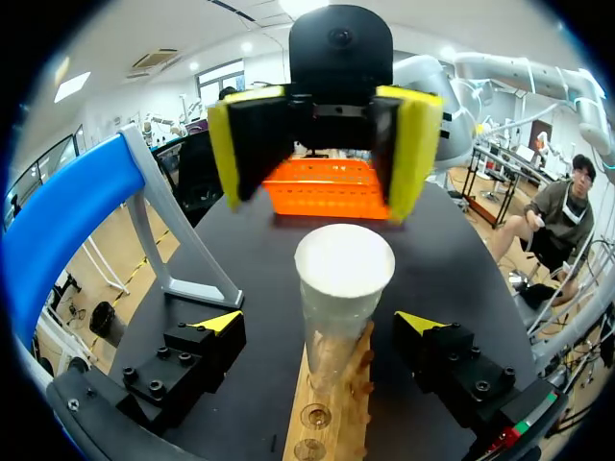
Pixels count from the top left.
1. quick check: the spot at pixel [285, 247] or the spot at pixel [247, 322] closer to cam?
spot at pixel [247, 322]
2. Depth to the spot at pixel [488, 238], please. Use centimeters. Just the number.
151
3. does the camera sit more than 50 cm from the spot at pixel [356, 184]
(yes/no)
No
